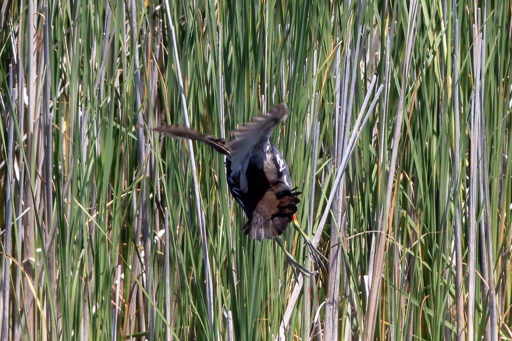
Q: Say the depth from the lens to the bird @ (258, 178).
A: roughly 1.956 m
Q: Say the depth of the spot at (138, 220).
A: roughly 2.198 m
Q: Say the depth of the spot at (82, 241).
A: roughly 2.053 m
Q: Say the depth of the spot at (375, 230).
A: roughly 2.045 m
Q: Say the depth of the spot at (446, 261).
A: roughly 2.089 m
